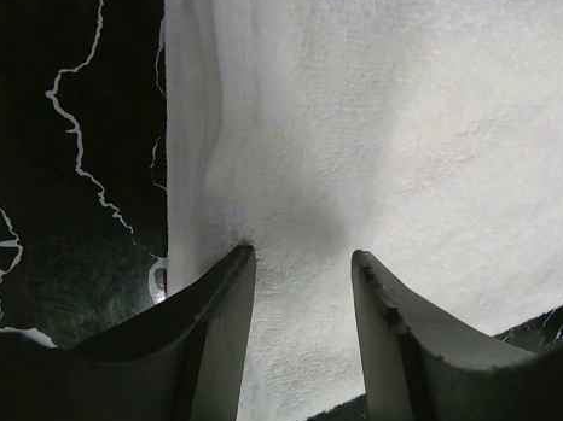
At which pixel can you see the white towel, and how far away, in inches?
(x=427, y=124), 5.9 inches
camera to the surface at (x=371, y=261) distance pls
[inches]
5.1 inches
